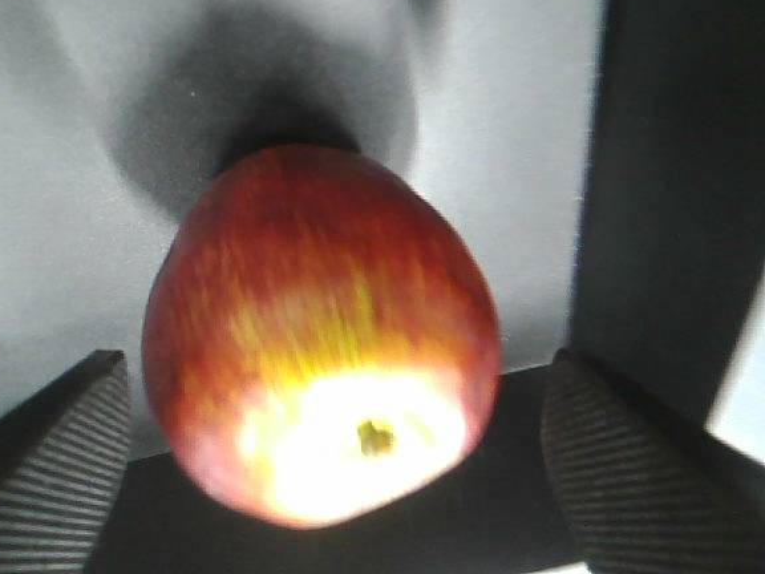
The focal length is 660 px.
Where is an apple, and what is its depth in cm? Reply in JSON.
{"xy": [320, 331], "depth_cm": 11.0}
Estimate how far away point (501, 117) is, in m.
0.17
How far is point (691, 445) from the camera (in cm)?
8.7
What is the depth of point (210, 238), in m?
0.12
